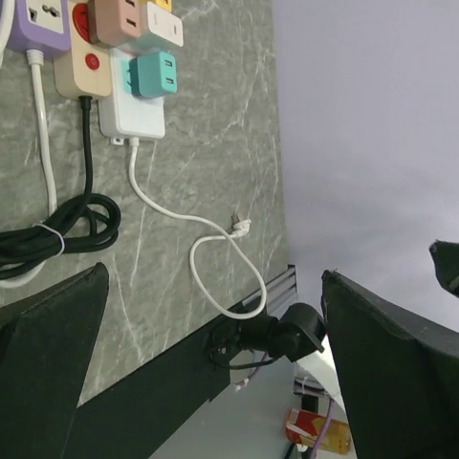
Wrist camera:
Question: Which of right or left would make the claim 'the teal socket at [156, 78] isn't on the gripper's ___' a lie, judging by the camera view?
Answer: Left

Question: To get farther from the teal socket, which way should the gripper slide sideways in the camera's view, left or right?
Answer: Right

